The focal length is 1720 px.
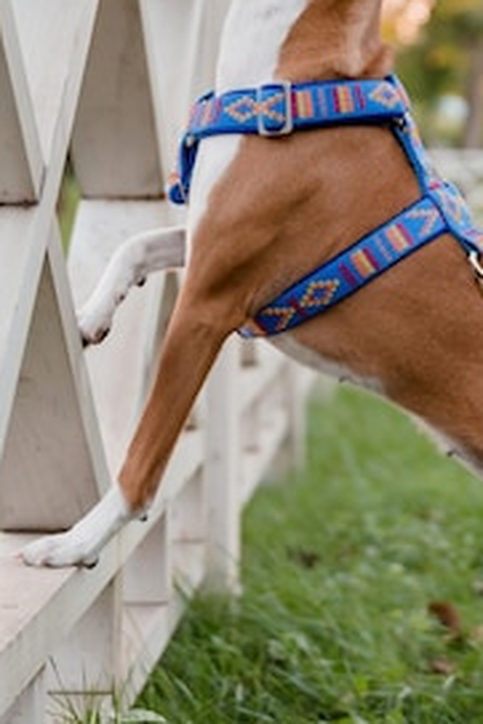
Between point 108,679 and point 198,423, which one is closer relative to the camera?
point 108,679

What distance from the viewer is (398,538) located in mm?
5165

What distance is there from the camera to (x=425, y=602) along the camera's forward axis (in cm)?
437

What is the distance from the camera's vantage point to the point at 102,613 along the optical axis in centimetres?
288

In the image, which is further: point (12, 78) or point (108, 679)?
point (108, 679)

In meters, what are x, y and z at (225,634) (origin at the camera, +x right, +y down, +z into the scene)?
(-0.03, 0.57, 3.68)

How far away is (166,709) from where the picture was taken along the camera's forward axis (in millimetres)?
3174

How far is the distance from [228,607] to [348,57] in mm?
1570

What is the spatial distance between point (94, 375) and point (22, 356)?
82cm

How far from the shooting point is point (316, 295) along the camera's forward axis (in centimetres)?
256

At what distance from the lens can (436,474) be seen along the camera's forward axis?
618cm

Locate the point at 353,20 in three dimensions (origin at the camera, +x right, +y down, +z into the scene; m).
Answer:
(0.18, -0.54, 2.68)

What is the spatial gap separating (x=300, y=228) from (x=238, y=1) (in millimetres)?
406

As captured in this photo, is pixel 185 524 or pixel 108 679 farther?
pixel 185 524

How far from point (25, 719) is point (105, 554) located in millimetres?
429

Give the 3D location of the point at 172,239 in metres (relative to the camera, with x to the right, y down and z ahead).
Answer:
(-0.11, -0.20, 2.84)

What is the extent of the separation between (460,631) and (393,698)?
2.14 feet

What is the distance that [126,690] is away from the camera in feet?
9.84

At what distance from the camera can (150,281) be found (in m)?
3.24

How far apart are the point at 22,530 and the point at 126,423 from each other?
48 centimetres

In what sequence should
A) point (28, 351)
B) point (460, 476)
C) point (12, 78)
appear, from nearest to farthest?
point (12, 78) < point (28, 351) < point (460, 476)

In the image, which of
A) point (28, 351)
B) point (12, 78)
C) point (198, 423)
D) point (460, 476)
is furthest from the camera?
point (460, 476)

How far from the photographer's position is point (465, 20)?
2518 cm
